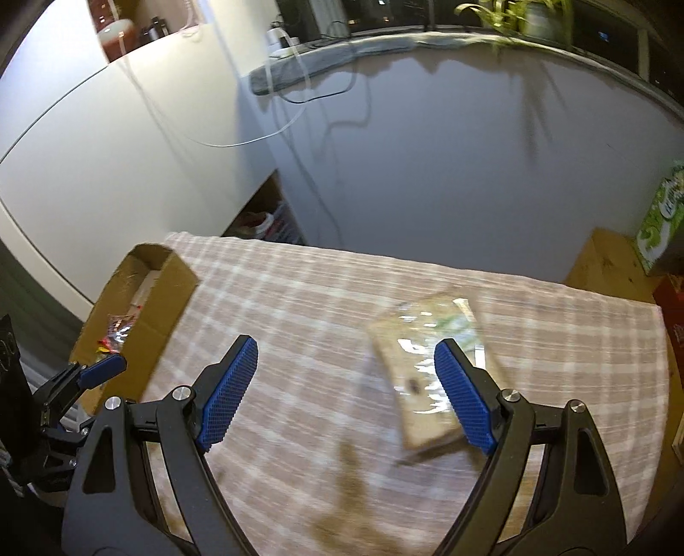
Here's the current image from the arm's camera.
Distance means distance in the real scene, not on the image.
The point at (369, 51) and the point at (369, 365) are 56.1 centimeters apart.
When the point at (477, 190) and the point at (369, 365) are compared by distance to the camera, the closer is the point at (369, 365).
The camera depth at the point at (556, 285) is 20.1 centimeters.
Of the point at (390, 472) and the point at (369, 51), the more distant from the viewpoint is the point at (369, 51).
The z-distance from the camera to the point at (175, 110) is 40.9 centimeters.
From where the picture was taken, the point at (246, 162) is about 65.3 centimeters away.
